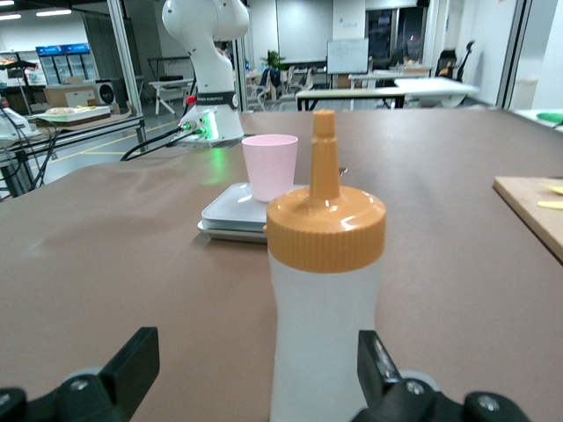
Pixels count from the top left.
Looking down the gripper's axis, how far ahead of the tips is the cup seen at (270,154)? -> approx. 288 mm
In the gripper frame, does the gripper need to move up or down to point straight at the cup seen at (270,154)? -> up
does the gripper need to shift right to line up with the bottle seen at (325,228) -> yes
